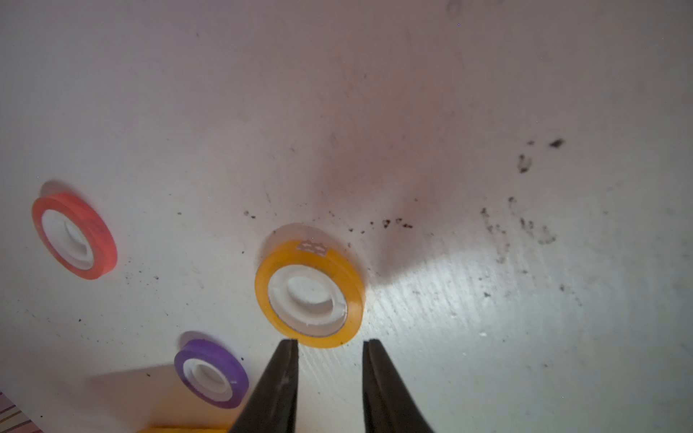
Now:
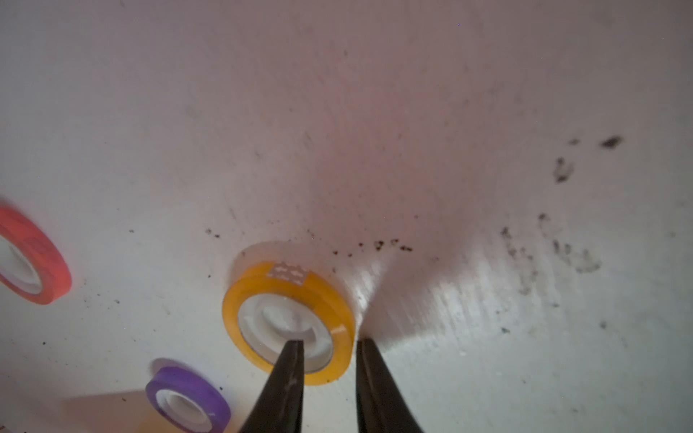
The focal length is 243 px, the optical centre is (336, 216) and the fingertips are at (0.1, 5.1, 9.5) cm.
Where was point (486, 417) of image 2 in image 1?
[473, 375]
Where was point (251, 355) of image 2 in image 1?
[276, 322]
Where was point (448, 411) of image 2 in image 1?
[441, 371]
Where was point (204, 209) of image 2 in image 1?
[244, 194]
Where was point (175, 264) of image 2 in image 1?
[214, 242]
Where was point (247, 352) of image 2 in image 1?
[273, 319]
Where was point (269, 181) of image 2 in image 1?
[300, 171]
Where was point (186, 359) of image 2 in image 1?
[213, 331]
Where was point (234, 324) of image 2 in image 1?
[264, 294]
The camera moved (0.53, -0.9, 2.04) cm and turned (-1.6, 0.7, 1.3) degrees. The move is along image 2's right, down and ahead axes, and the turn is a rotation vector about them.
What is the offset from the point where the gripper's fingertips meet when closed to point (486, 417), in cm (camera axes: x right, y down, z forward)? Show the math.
In image 1: (473, 375)
Lens distortion: small
Without the rotation = (473, 375) rotated by (1.6, -0.7, -1.3) degrees = (470, 361)
Parallax in y = 361 - 417 = -56 px
Pixels from centre = 361 - 216 = 145 px
Depth = (focal length * move down - pixels from centre * move ahead) / parallax = (243 * (-0.9) - 145 * 2.04) / (-56) = (-218.7 - 295.8) / (-56) = -514.5 / (-56) = 9.2 cm
Right of the camera ~ 5.7 cm
Down from the camera ~ 7.1 cm
From the fingertips = (right, down, depth) - fingertips = (5.7, 7.1, 9.2) - (0.1, 5.1, 9.5) = (5.6, 2.0, -0.3) cm
Is that point where the fingertips would close? no
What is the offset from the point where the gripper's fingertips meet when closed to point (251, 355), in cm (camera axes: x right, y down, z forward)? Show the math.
In image 1: (276, 322)
Lens distortion: small
Without the rotation = (276, 322) rotated by (1.6, -0.7, -1.3) degrees = (276, 316)
Parallax in y = 316 - 355 = -39 px
Pixels from centre = 316 - 216 = 100 px
Depth = (focal length * move down - pixels from centre * move ahead) / parallax = (243 * (-0.9) - 100 * 2.04) / (-39) = (-218.7 - 204) / (-39) = -422.7 / (-39) = 10.8 cm
Right of the camera ~ -3.8 cm
Down from the camera ~ 5.8 cm
From the fingertips = (right, down, depth) - fingertips = (-3.8, 5.8, 10.8) - (0.1, 5.1, 9.5) = (-3.9, 0.7, 1.3) cm
Is that point where the fingertips would close? maybe
